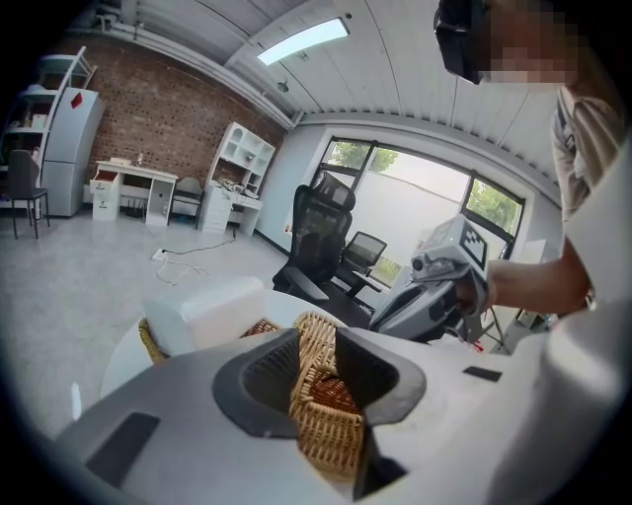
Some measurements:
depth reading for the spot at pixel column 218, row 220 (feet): 7.6
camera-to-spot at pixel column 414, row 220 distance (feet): 6.8
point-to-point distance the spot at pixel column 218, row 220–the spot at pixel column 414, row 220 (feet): 10.7
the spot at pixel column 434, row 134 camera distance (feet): 4.8
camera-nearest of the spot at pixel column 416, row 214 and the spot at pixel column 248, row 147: spot at pixel column 416, row 214
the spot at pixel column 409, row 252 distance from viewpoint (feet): 6.9
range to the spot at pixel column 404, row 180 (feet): 6.9
